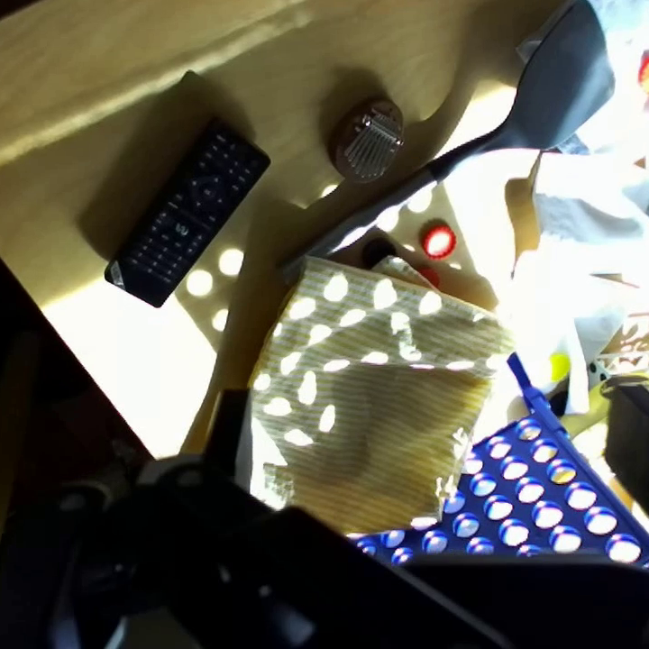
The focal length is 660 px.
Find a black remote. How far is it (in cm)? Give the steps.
Location: (187, 213)
Edges: (126, 291), (244, 137)
Size in the image = √((244 - 126)² + (291 - 137)²) = 194 px
True size ≈ 15.8 cm
Distance from the camera = focal length × true size / size in the image = 660 × 15.8 / 194 = 53.8 cm
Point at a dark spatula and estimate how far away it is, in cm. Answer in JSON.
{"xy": [553, 91], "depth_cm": 50.7}
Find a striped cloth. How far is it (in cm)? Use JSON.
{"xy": [360, 406], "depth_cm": 65.6}
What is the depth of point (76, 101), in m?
0.49
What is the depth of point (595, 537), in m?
0.52
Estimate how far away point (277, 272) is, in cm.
60.5
